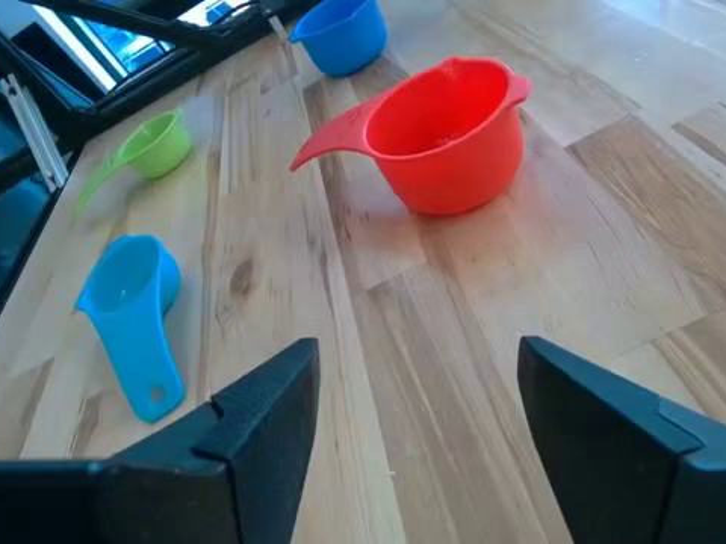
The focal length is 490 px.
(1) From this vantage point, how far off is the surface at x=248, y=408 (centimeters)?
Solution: Looks like 7.1 cm.
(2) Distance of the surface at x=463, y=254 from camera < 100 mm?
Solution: no
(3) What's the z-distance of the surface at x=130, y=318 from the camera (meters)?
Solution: Approximately 0.286 m.
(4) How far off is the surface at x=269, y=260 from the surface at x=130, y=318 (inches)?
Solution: About 3.4 in apart.
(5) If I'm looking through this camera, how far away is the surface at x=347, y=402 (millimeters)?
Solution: 213 mm or so.
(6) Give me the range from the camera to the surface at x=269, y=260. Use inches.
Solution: The camera is 12.1 in from the surface at x=269, y=260.
